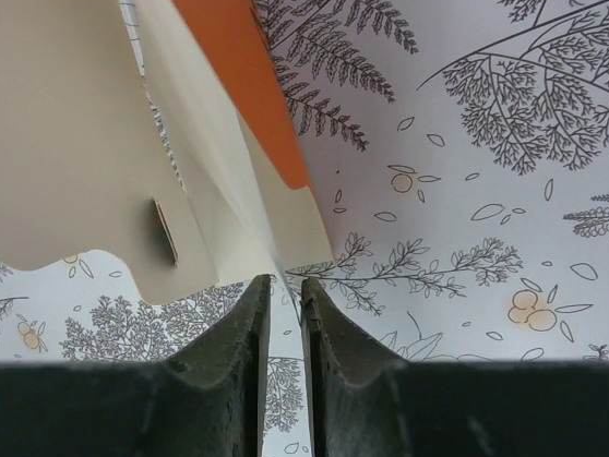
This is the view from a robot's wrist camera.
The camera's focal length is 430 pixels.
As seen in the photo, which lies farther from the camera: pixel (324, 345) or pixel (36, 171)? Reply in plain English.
The more distant is pixel (36, 171).

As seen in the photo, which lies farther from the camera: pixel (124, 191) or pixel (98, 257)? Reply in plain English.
The more distant is pixel (98, 257).

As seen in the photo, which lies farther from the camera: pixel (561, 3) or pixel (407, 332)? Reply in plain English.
The more distant is pixel (407, 332).

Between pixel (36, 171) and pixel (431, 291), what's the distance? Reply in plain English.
About 138 millimetres apart.

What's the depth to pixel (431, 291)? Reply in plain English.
It's roughly 167 millimetres from the lens.

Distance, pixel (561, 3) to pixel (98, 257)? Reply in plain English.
Best guess: 211 millimetres.

